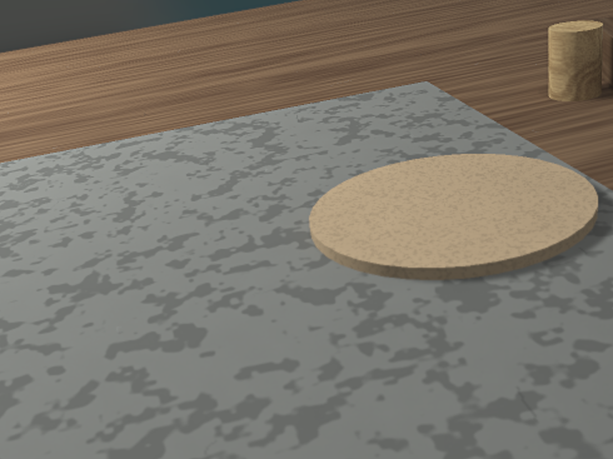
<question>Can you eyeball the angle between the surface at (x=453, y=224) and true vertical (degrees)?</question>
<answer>~90 deg</answer>
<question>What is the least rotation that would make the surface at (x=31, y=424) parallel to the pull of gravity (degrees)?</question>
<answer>~90 deg</answer>
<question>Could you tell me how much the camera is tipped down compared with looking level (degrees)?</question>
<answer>~23 deg</answer>
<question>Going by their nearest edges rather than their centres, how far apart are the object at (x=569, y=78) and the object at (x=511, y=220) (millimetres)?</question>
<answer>~89 mm</answer>
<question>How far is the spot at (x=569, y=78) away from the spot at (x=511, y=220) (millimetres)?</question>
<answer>~149 mm</answer>
